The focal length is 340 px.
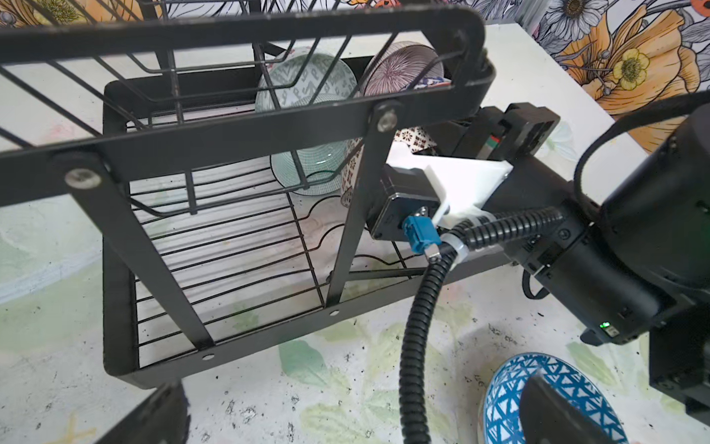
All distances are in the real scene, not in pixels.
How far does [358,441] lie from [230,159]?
0.840 feet

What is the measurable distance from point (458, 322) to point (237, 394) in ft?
0.708

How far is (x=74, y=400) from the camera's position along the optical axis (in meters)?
0.267

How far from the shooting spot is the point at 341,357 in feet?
1.032

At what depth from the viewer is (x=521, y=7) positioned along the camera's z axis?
0.720 meters

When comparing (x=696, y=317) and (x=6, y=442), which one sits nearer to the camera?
(x=696, y=317)

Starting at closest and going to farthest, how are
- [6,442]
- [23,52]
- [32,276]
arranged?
[23,52] → [6,442] → [32,276]

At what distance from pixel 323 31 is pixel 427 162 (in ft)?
0.309

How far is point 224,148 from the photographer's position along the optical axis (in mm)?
115

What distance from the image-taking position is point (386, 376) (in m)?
0.314

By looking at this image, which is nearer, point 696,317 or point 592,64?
point 696,317

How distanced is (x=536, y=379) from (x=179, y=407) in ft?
0.315

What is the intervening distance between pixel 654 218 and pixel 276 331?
24.7cm

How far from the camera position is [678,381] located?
0.173 m

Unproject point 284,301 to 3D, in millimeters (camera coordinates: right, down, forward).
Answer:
(-68, 71, 330)

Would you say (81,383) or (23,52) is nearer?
(23,52)

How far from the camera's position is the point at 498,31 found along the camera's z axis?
666mm

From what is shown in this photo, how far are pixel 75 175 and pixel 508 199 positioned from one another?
8.29 inches

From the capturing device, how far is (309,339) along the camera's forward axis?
12.51 inches

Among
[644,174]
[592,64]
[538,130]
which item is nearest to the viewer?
[644,174]

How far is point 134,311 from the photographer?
28.9 cm

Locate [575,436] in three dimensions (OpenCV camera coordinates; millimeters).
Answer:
(49, 44, 77)

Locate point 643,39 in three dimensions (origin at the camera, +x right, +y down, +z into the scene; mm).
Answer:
(498, -295, 570)
